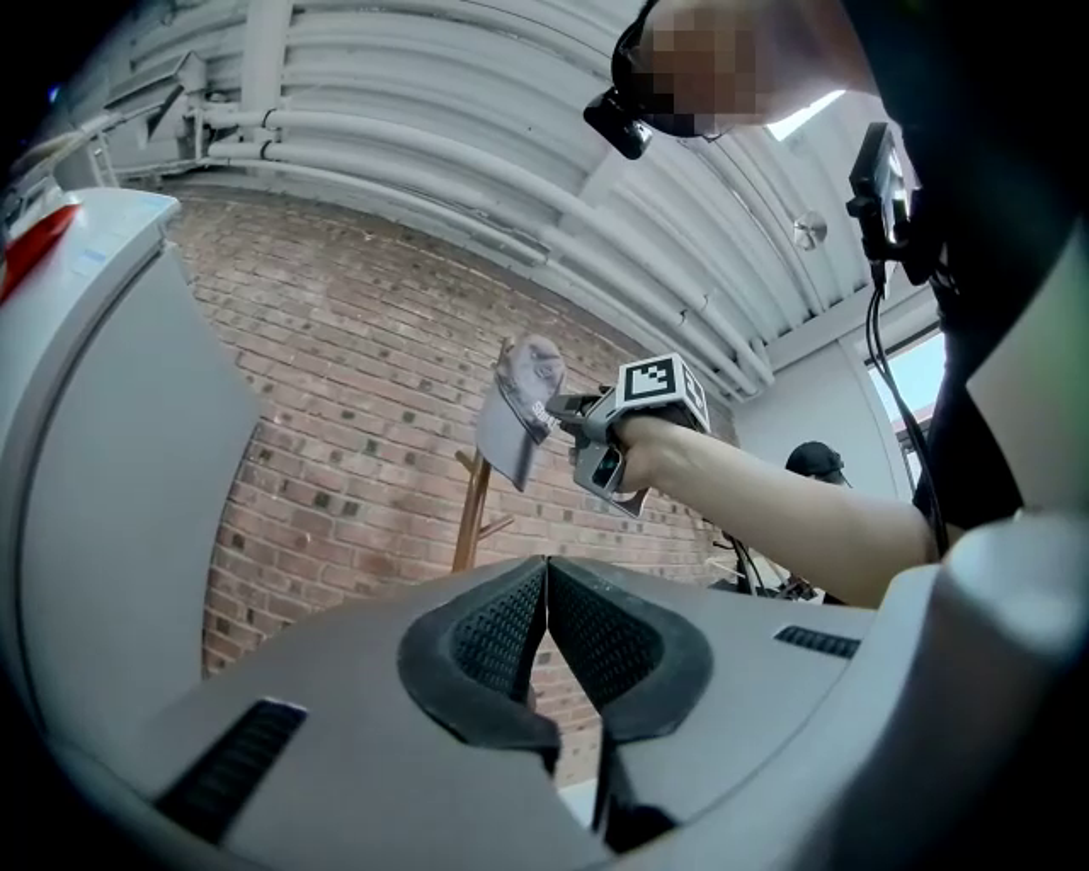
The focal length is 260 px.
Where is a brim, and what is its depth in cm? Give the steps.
Pixel: (504, 443)
Edges: (482, 409), (529, 477)
Size in pixels = √((529 - 482)² + (477 - 409)²) = 83 px
Real size ≈ 11.6 cm
Depth = focal length × real size / size in pixels = 260 × 11.6 / 83 = 36.3 cm
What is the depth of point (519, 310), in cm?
109.0
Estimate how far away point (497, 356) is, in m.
0.942
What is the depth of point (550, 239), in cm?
97.5
